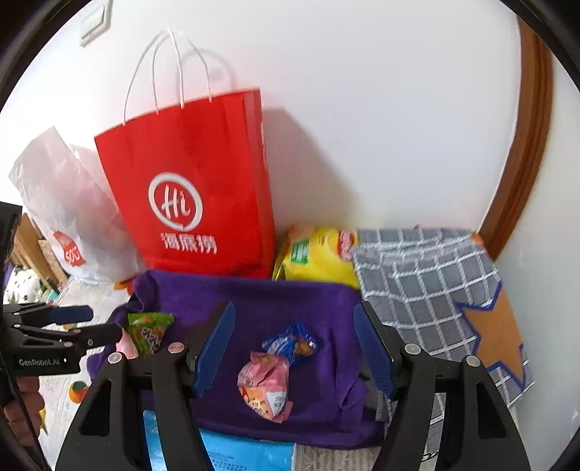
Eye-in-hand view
Prompt: Range to the spot at pixel x=260, y=310?
Response: 0.302 meters.

Prompt: What's the as-the-crow-flies distance from the spot at pixel x=250, y=371 to the spot at pixel x=260, y=310?
Response: 0.117 meters.

Prompt: Can you tell how far the spot at pixel x=315, y=227 is from the camera?
Response: 0.383 meters.

Prompt: What is the depth separation between the spot at pixel x=250, y=371 and the spot at pixel x=288, y=320, the farther of the two?
Response: 0.099 meters.

Prompt: I'd like to know the distance between the spot at pixel x=288, y=320 and the spot at pixel x=250, y=61.
Response: 0.356 meters.

Prompt: Distance, the spot at pixel x=315, y=227 to the spot at pixel x=349, y=399?
Response: 0.275 meters.

Prompt: depth of the spot at pixel x=349, y=399
Response: 0.184 meters.

Prompt: Tell me which of the spot at pixel x=250, y=61 and the spot at pixel x=320, y=430 sits nearer to the lens.
Response: The spot at pixel x=320, y=430.

